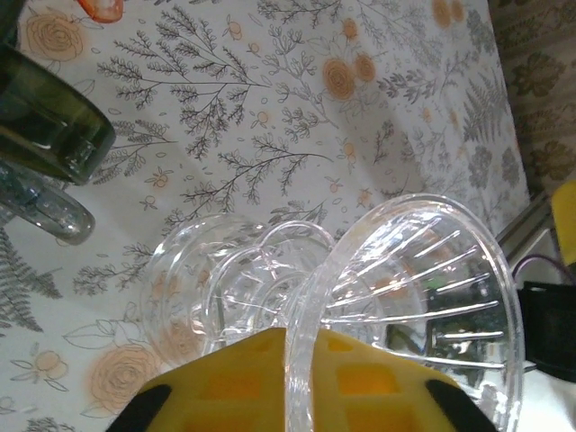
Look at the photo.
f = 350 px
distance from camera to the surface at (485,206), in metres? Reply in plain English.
The surface at (485,206) is at a depth of 0.476 m.
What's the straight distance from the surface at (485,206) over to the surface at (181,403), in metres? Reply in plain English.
The segment joining the surface at (485,206) and the surface at (181,403) has a length of 0.505 m.
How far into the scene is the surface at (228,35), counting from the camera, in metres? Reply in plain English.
The distance from the camera to the surface at (228,35) comes out to 0.262 m.
